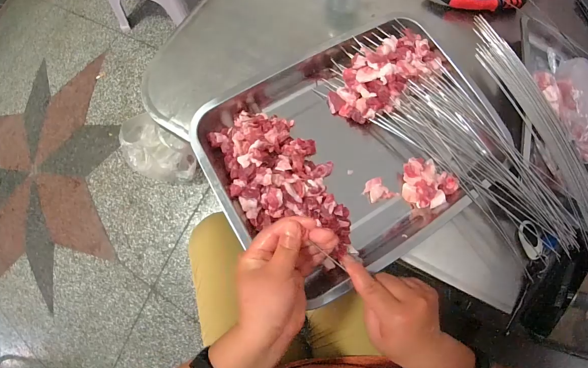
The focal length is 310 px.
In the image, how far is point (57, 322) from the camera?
85.7 cm

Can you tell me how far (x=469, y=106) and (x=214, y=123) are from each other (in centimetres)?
33.4

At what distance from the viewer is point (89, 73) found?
101.6 cm

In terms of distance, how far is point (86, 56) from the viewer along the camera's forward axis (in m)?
1.04

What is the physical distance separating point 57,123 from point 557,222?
1472mm

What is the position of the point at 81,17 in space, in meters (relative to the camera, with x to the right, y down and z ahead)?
(-1.041, -0.782, 1.080)

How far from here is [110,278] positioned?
0.88m

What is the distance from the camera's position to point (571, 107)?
303 mm

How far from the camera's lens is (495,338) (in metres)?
0.33

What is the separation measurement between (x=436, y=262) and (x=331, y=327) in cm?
17.3

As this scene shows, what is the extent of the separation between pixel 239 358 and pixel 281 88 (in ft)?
1.09

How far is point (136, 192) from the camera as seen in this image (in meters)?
0.91

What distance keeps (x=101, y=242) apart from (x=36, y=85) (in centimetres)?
88.7

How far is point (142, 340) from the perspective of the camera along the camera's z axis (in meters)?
0.85

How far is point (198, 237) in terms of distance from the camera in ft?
1.60

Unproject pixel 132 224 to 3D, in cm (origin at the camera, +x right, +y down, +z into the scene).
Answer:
(-52.1, 13.9, 90.1)

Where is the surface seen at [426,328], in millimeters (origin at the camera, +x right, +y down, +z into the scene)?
(115, 129, 234)
